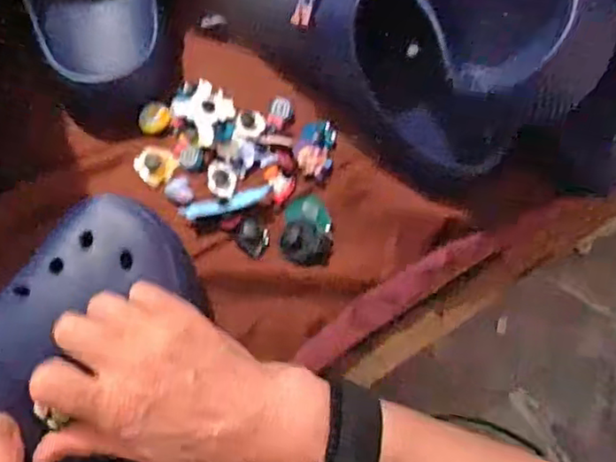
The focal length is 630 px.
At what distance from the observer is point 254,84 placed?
488 mm

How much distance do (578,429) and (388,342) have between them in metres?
0.685

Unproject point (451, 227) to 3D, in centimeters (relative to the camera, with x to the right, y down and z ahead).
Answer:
(9.9, -0.2, 44.1)

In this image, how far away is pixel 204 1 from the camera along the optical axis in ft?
1.579

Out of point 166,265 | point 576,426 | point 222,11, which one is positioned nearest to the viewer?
point 166,265

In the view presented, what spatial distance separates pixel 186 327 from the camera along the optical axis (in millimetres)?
326

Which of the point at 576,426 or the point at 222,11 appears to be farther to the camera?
the point at 576,426

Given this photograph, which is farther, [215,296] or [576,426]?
[576,426]

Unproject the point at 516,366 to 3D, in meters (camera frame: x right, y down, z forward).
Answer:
(0.322, 0.211, 0.991)

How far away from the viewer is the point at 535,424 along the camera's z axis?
3.181 feet

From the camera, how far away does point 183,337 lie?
0.323 meters

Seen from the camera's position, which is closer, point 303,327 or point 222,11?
point 303,327

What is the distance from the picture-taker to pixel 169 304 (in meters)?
0.335

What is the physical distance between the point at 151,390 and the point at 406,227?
0.219 meters

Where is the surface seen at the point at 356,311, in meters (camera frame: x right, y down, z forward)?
(0.032, 0.054, 0.417)

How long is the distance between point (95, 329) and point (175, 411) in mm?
60

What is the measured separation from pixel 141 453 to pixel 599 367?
86.8cm

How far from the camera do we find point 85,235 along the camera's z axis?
370mm

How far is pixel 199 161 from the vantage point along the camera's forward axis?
1.473 ft

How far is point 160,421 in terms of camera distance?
1.001 feet

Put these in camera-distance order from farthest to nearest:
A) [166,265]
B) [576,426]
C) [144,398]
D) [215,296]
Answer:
1. [576,426]
2. [215,296]
3. [166,265]
4. [144,398]

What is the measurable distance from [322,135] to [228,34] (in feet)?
0.377

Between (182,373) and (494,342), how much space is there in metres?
0.783
